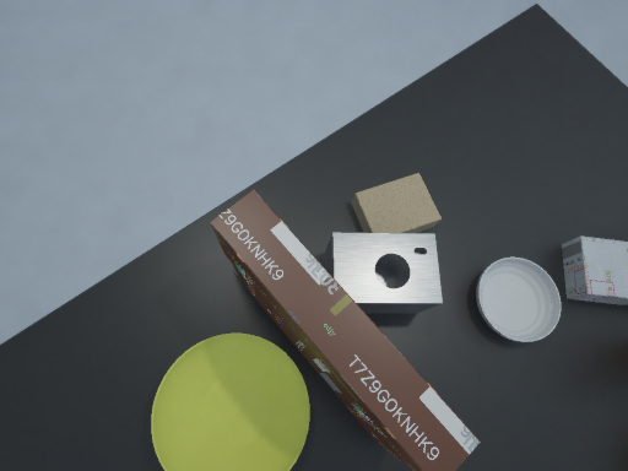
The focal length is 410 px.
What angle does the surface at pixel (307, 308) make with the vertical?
90°
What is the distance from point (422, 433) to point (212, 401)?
22 cm
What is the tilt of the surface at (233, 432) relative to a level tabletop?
0°
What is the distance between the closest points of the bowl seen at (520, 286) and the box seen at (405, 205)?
7 cm
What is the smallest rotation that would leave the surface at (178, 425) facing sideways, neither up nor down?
52°
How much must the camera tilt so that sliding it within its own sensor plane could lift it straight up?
72°
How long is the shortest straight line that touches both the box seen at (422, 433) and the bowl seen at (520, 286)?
12 cm
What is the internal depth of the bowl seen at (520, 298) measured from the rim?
2 cm
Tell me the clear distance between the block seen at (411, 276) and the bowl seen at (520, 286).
6 cm
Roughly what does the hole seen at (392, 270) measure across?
3 cm
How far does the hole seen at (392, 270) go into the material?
5 cm
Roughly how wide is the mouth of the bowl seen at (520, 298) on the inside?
9 cm
